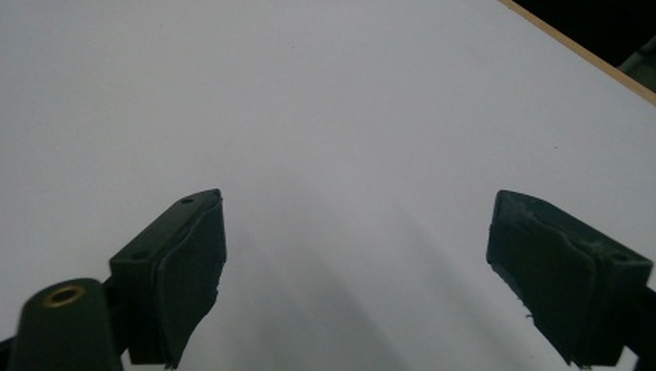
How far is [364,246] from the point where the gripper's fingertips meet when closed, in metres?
0.039

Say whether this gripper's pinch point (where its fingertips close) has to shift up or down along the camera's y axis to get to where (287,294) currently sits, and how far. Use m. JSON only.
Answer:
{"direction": "down", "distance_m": 0.034}

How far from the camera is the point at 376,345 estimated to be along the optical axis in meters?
0.122

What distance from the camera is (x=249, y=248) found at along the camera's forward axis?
0.132 m

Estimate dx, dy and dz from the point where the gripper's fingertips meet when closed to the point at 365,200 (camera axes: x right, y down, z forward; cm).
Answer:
(0.9, 0.1, 4.8)

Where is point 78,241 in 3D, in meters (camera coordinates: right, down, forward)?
(-0.088, 0.020, 0.118)

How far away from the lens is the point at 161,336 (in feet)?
0.203

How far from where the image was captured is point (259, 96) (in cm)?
18.5

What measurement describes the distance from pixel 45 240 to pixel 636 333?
16.5 centimetres

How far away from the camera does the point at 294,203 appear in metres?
0.150

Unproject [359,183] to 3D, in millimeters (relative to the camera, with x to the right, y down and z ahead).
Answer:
(16, -1, 165)

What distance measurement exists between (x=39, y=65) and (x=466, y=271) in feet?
0.734

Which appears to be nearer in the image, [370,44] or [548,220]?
[548,220]

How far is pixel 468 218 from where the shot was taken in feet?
0.554

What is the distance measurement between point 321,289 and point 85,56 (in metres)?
0.168

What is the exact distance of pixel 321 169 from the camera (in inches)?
6.49

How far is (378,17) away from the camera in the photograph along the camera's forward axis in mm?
277

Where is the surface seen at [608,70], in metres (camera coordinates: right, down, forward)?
(0.317, -0.129, 0.376)

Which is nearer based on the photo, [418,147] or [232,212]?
[232,212]

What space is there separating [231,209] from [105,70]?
0.343 ft

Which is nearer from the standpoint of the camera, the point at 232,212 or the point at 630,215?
the point at 232,212

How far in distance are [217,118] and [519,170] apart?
176 mm

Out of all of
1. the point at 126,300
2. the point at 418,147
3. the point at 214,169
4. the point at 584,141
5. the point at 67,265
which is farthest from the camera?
the point at 584,141

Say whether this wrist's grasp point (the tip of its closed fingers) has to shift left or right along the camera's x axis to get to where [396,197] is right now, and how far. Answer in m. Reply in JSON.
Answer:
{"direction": "right", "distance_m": 0.025}

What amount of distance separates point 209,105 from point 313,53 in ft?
0.282

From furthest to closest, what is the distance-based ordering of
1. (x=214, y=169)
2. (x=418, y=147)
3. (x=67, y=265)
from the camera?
(x=418, y=147)
(x=214, y=169)
(x=67, y=265)

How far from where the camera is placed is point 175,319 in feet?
0.215
